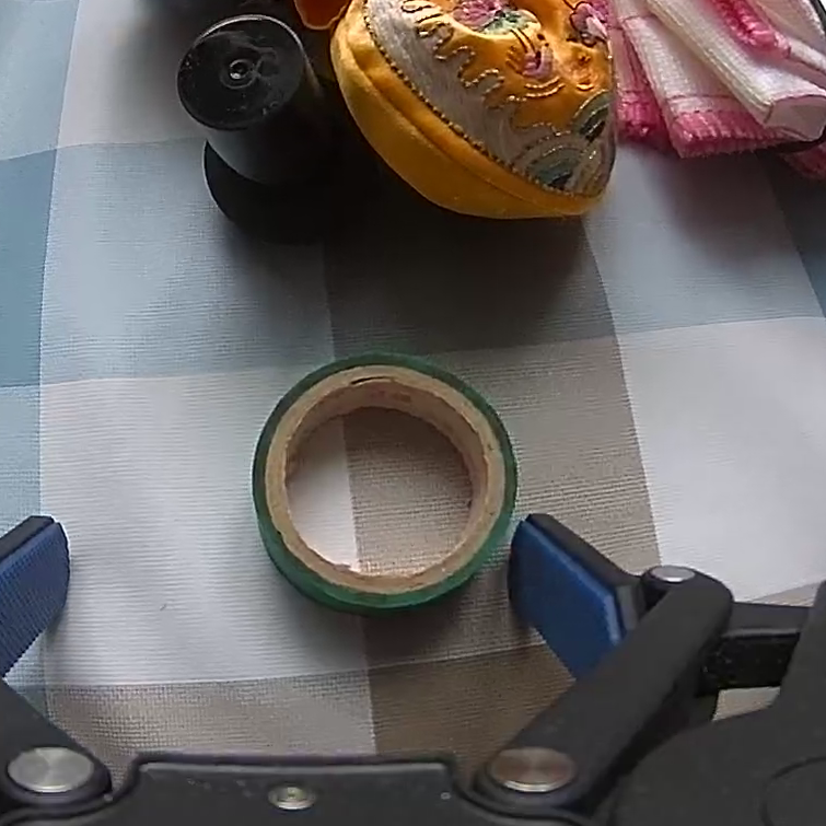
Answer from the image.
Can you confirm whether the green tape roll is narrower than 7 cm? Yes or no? yes
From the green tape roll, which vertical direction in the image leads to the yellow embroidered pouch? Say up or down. up
